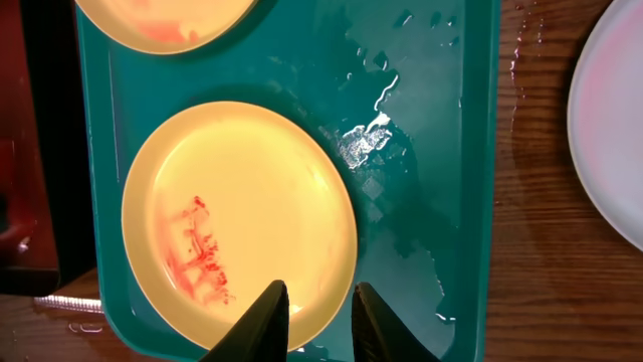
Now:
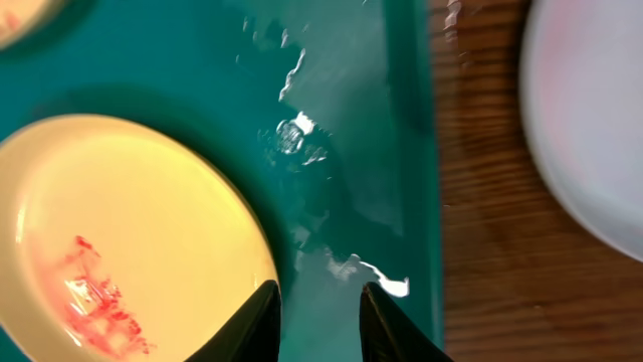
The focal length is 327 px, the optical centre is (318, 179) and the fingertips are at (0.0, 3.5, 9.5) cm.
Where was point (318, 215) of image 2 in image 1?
[392, 201]
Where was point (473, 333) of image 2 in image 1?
[510, 322]
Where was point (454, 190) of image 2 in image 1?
[504, 193]
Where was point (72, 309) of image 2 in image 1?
[175, 256]
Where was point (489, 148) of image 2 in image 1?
[536, 162]
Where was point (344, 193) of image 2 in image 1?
[416, 185]
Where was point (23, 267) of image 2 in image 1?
[147, 217]
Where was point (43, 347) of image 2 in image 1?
[153, 287]
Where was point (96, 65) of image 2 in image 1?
[245, 70]
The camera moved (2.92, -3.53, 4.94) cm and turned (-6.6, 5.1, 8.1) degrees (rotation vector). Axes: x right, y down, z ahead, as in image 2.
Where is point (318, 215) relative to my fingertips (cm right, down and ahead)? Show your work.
Same point in image 1: (392, 201)
Lens distortion: small
Without the rotation = (392, 201) rotated by (6.6, -5.1, -8.1) degrees = (362, 155)
Disparity in y = 155 - 215 = -60 px
Pixels from centre = 155 - 179 = -24 px
Depth = (focal length * move down - pixels from centre * move ahead) / disparity = (327 * (-3.53) - (-24) * 4.94) / (-60) = (-1154.31 - (-118.56)) / (-60) = -1035.75 / (-60) = 17.3 cm
Right of the camera = (x - centre x) * depth / focal length = (318 - 318) * 17.3 / 327 = 0.0 cm
Down from the camera = (y - centre y) * depth / focal length = (215 - 179) * 17.3 / 327 = 1.9 cm
Offset = (right, down, depth) - fingertips = (0.0, 1.9, 17.3) - (0.0, 3.5, 9.5) = (0.0, -1.6, 7.8) cm
If I closed now, would that point be between the fingertips? no
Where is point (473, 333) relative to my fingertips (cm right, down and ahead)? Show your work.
Same point in image 1: (510, 322)
Lens distortion: small
Without the rotation = (510, 322) rotated by (6.6, -5.1, -8.1) degrees = (481, 250)
Disparity in y = 250 - 333 = -83 px
Pixels from centre = 250 - 179 = 71 px
Depth = (focal length * move down - pixels from centre * move ahead) / disparity = (327 * (-3.53) - 71 * 4.94) / (-83) = (-1154.31 - 350.74) / (-83) = -1505.05 / (-83) = 18.1 cm
Right of the camera = (x - centre x) * depth / focal length = (473 - 318) * 18.1 / 327 = 8.6 cm
Down from the camera = (y - centre y) * depth / focal length = (333 - 179) * 18.1 / 327 = 8.5 cm
Offset = (right, down, depth) - fingertips = (8.6, 8.5, 18.1) - (0.0, 3.5, 9.5) = (8.6, 5.0, 8.6) cm
If I closed now, would that point be between the fingertips? no
